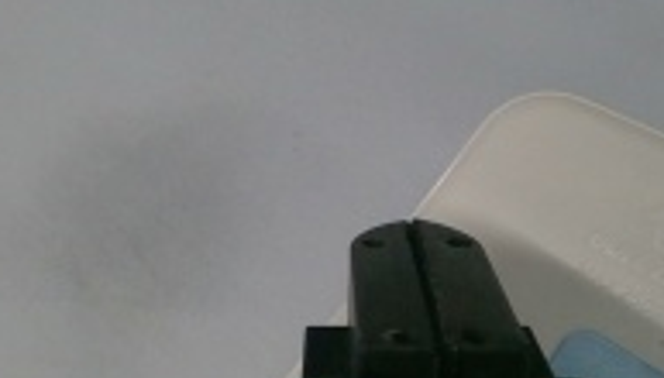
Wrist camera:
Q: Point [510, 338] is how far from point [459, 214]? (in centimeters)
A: Roughly 4.3 cm in a straight line.
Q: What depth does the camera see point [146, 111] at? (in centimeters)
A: 19.0 cm or so.
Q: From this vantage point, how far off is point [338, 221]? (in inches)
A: About 6.2 in.
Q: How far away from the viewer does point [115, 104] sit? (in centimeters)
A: The depth is 19.5 cm.
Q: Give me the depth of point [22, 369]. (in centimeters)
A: Roughly 16.7 cm from the viewpoint.
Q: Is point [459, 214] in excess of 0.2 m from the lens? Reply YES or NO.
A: NO.
